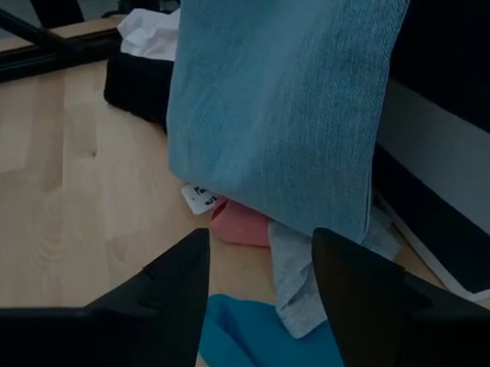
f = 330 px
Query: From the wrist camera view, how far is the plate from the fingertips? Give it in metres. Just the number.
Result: can't see any plate
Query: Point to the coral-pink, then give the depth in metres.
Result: (242, 224), 0.305 meters
